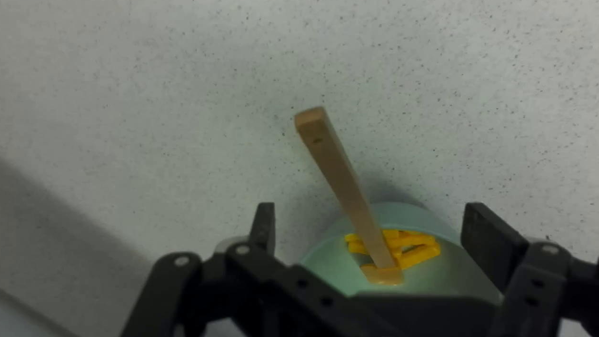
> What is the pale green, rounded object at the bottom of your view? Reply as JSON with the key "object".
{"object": "bowl"}
> Give the depth of the spot at pixel (511, 66) relative to the camera. Use millimeters. Tell me briefly.
The camera is 257 millimetres from the spot at pixel (511, 66).
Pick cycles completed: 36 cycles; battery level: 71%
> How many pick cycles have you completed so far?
36 cycles
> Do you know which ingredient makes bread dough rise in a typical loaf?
Yeast
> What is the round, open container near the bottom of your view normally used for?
It is normally used for holding things, such as food.
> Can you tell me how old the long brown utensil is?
No, I can't tell its age from the photo.
